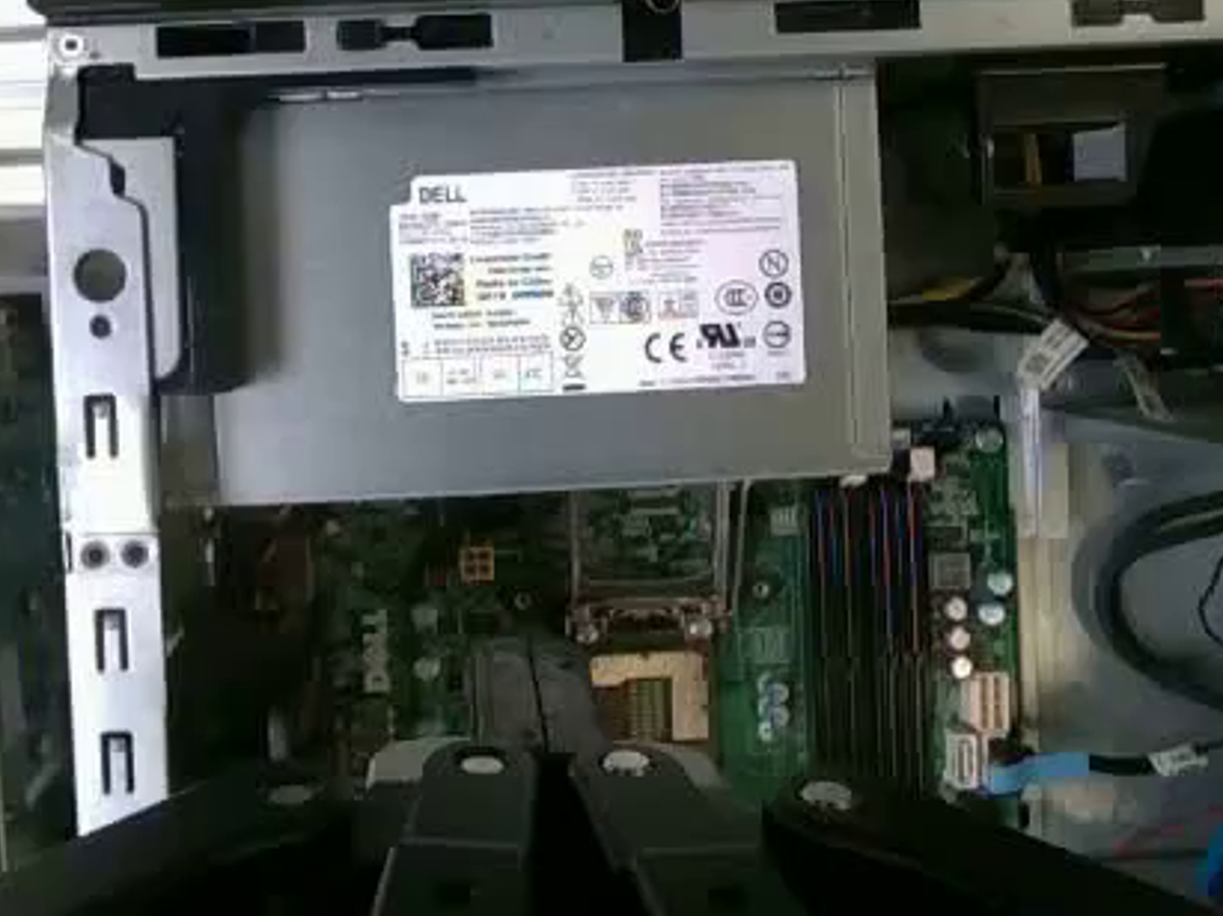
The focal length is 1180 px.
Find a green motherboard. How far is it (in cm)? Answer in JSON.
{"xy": [391, 661], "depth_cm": 36.6}
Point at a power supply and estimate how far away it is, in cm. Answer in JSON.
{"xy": [537, 334], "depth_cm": 22.3}
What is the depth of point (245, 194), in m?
0.222
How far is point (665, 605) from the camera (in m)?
0.363
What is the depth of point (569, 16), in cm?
21.2
